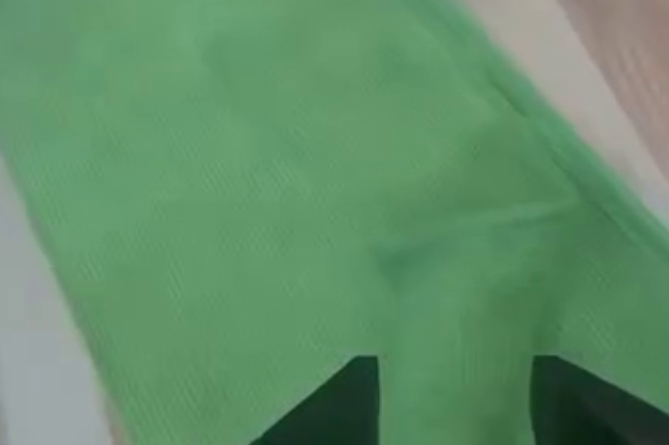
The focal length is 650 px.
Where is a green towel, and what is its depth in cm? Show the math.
Location: (318, 196)
Endpoints: (99, 374), (474, 26)
Size in pixels = sqrt((474 - 99)^2 + (374 - 26)^2) = 512 px
Actual size ≈ 16.5 cm
Distance = focal length * actual size / size in pixels = 650 * 16.5 / 512 = 20.9 cm
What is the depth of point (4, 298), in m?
0.219
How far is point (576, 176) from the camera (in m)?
0.187
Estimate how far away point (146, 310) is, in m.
0.209
